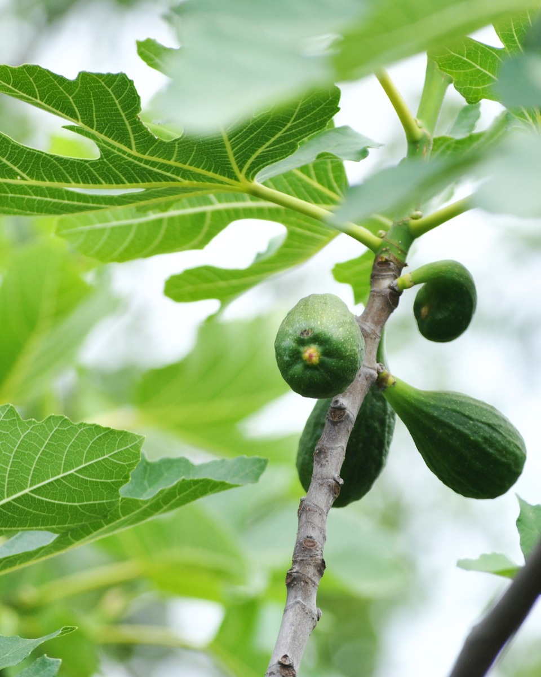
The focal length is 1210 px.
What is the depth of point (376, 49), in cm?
28.4
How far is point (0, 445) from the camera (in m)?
0.424
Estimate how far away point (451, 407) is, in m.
0.458
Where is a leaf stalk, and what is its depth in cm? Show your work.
Pixel: (315, 213)
Opposite edges: (248, 185), (381, 243)
Size in pixels = √((381 − 248)² + (243 − 185)²) = 145 px
Real size ≈ 5.6 cm
Depth = focal length × real size ÷ size in pixels = 1210 × 5.6 ÷ 145 = 46.7 cm
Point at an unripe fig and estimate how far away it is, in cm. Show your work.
Pixel: (461, 439)
Opposite edges: (389, 385), (515, 480)
Size in pixels = √((515 − 389)² + (480 − 385)²) = 158 px
Real size ≈ 5.9 cm
Depth = focal length × real size ÷ size in pixels = 1210 × 5.9 ÷ 158 = 45.2 cm
